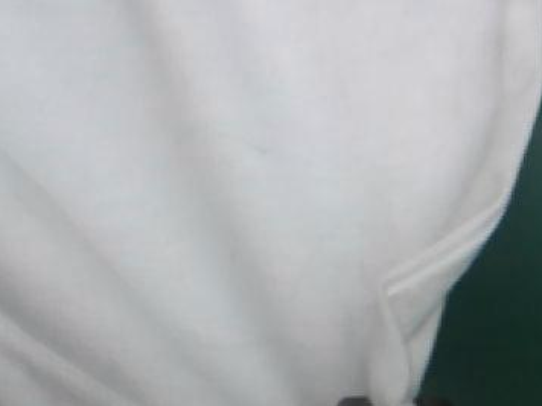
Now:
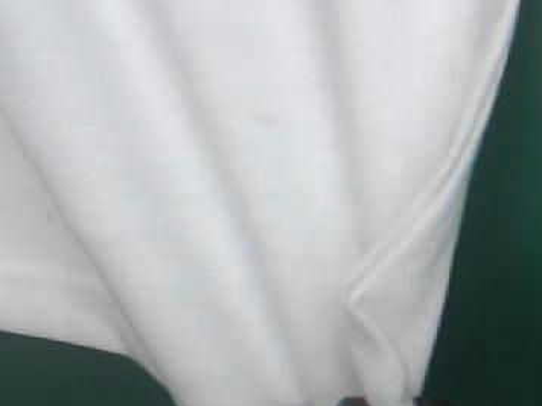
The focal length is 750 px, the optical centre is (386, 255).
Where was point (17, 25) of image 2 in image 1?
out of view
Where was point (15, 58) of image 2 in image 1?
out of view
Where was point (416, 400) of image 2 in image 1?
on the gripper
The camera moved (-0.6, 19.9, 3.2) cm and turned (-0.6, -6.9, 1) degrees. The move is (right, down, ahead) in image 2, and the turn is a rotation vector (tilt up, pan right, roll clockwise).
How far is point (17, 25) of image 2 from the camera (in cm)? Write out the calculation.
In image 1: out of view, so can't triangulate
Depth ≈ 17.4 cm
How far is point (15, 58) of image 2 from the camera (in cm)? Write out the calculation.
In image 1: out of view, so can't triangulate
Depth ≈ 17.5 cm
